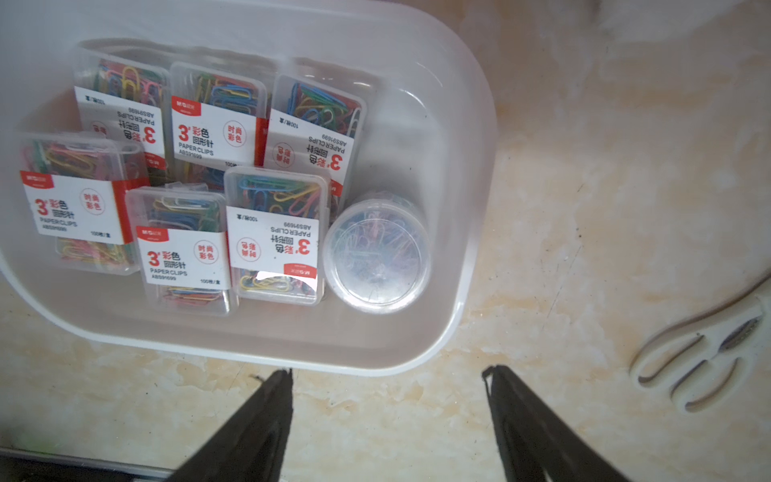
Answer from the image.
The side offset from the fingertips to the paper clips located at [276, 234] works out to 6.1 centimeters left.
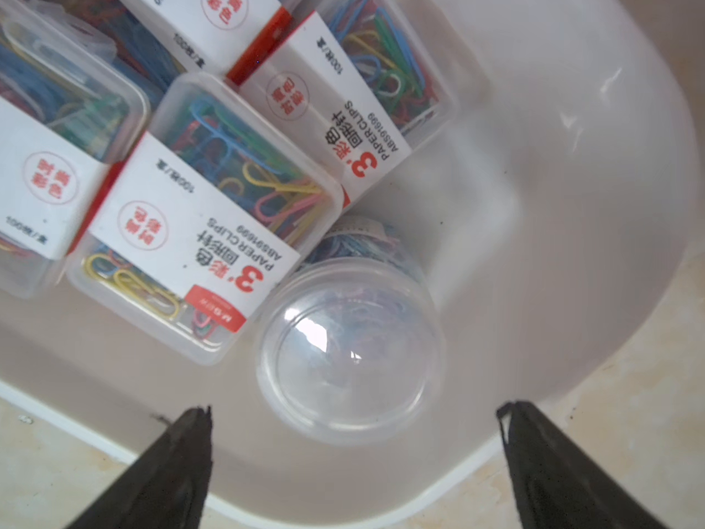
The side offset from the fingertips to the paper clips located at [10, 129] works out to 8.8 centimeters left.
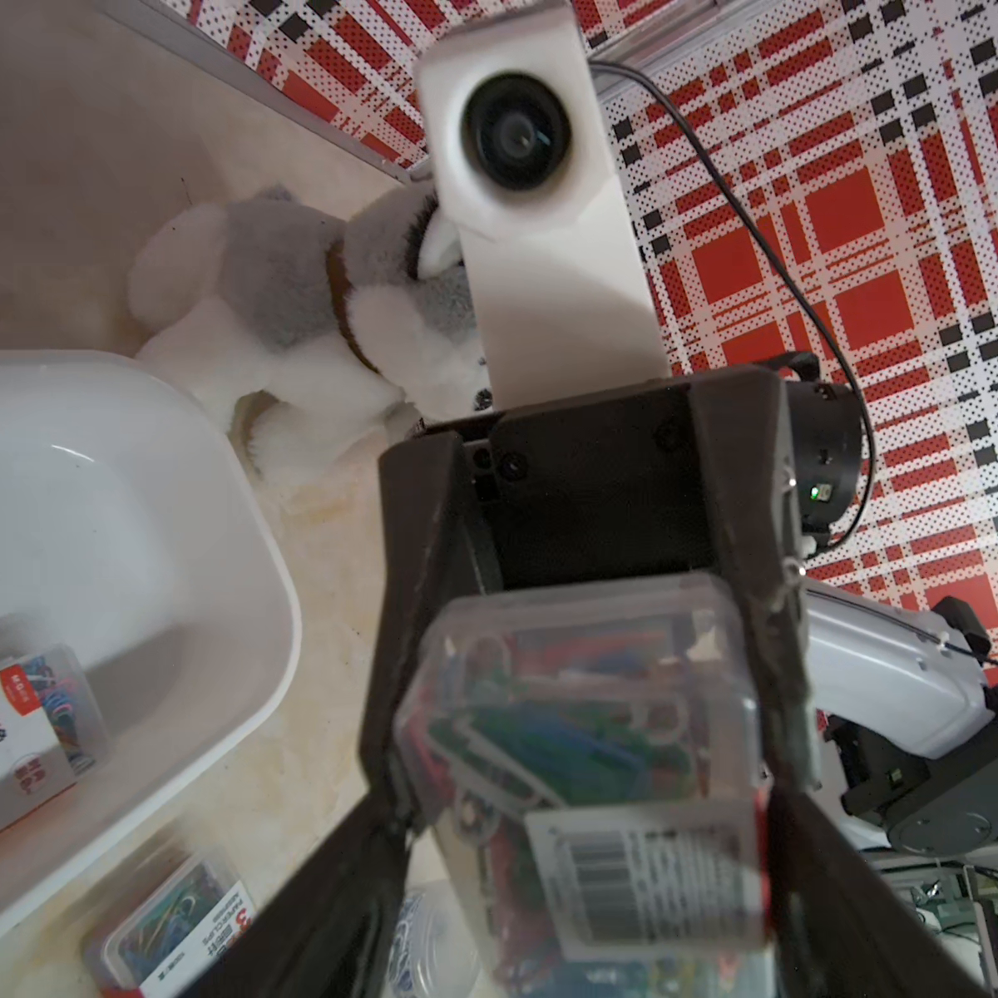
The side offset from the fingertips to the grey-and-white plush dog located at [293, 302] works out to 15.2 centimeters left.
